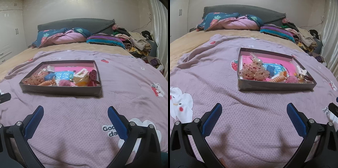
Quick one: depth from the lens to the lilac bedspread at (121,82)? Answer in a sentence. The lilac bedspread at (121,82) is at a depth of 0.298 metres.
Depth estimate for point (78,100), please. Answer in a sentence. From the lens, point (78,100) is about 0.230 metres away.
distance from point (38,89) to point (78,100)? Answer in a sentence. Going straight from point (38,89) to point (78,100) covers 0.139 metres.
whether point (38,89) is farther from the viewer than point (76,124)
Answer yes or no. Yes
